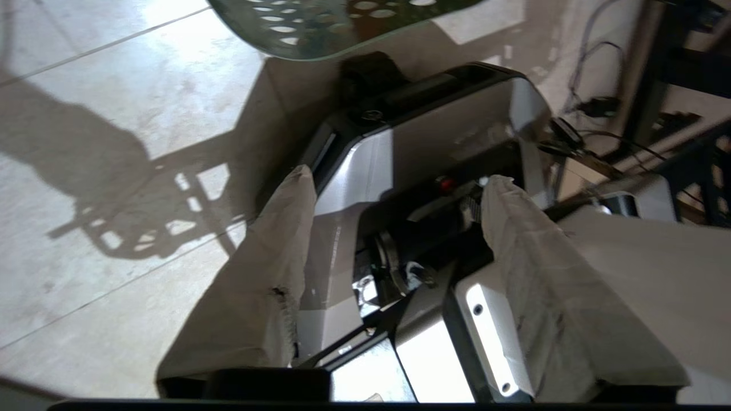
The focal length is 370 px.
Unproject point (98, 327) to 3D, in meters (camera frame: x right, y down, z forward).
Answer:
(-0.464, 0.202, 0.639)

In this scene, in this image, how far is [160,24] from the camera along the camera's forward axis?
471mm

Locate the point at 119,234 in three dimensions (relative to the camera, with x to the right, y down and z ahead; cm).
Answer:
(-38.8, 3.5, 58.0)

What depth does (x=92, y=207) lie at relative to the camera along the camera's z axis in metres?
0.542

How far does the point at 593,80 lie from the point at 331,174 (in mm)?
893

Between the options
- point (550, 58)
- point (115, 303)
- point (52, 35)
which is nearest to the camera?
point (52, 35)

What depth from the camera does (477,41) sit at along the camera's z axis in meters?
0.748

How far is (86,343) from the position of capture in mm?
642

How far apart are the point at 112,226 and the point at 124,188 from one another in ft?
0.223

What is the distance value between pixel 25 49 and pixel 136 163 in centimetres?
17.4

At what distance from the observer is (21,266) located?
0.533 meters

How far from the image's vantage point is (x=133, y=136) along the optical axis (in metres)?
0.521

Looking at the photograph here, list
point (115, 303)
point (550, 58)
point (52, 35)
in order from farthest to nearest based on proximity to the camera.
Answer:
point (550, 58) → point (115, 303) → point (52, 35)

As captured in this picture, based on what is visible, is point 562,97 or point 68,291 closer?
point 68,291

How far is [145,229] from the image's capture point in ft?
1.959

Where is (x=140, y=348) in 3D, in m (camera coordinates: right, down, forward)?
(-0.428, 0.260, 0.701)

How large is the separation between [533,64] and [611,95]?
336mm

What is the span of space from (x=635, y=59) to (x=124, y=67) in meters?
1.206

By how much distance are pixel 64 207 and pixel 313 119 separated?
1.281 ft

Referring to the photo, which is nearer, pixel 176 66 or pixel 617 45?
pixel 176 66

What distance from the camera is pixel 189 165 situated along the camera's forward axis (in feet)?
1.900

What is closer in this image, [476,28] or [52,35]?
[52,35]

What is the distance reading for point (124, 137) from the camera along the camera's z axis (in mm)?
516
